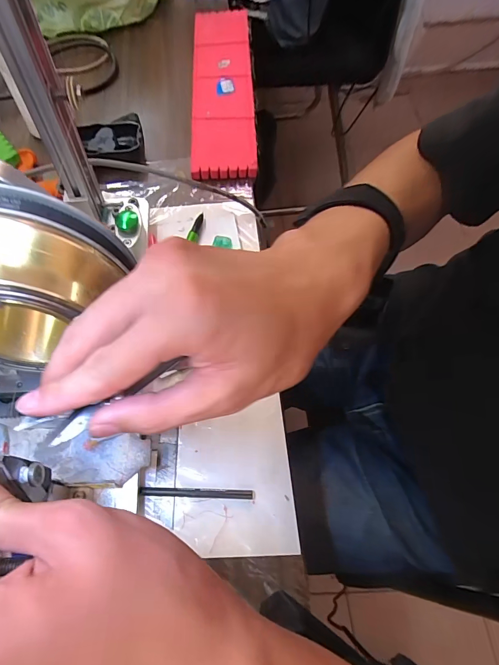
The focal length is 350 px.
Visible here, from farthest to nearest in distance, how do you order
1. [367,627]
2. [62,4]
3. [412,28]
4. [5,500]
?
[412,28]
[367,627]
[62,4]
[5,500]

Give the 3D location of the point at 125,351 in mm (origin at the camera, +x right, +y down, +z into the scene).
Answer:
(-49, 9, 127)

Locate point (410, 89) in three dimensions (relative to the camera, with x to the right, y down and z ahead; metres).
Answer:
(0.576, -0.892, 1.599)

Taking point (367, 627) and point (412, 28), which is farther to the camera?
point (412, 28)

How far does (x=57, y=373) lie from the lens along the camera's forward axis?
0.140m

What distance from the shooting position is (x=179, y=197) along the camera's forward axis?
0.445 meters

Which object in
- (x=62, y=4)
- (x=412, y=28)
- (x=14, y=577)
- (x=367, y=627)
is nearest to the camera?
(x=14, y=577)

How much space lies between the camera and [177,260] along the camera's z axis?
13.2 centimetres

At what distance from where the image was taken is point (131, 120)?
0.485 meters

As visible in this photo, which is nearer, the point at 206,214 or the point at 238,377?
the point at 238,377

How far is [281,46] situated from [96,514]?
114.3cm

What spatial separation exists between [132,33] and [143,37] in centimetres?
1.8

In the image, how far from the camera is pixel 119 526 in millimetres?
110

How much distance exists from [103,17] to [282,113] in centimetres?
111.0

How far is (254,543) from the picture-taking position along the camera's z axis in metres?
0.258

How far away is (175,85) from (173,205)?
0.922ft

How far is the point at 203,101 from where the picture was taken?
51.3 cm

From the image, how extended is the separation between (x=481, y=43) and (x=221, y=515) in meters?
1.915

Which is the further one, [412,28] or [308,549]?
[412,28]

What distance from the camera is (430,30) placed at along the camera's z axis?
4.786ft

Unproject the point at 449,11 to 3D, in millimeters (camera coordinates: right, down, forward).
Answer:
(610, -1004, 1417)

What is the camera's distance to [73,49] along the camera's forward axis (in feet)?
1.862

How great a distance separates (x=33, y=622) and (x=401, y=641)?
0.823 meters
